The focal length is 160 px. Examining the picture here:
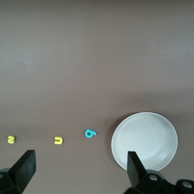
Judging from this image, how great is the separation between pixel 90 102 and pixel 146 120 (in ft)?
0.577

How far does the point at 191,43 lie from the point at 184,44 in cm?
2.2

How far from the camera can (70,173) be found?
0.507 m

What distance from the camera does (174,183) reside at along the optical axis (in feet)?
1.687

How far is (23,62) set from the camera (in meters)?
0.448

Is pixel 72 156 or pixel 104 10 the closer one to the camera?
pixel 104 10

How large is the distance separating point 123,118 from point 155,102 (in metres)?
0.106

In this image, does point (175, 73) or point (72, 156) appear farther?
point (72, 156)

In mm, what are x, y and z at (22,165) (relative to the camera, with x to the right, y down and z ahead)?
(-58, 54, 120)

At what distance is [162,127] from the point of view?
477mm

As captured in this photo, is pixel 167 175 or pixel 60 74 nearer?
pixel 60 74

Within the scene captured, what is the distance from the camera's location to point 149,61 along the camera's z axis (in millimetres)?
452

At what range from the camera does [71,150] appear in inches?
19.43

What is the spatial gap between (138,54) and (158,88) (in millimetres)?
115

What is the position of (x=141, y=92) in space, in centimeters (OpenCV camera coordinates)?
(13.3, -1.3, 46.7)

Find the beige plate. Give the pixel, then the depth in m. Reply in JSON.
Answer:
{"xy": [144, 135], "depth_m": 0.483}

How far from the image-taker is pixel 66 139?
0.488m

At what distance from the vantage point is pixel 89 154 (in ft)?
1.627
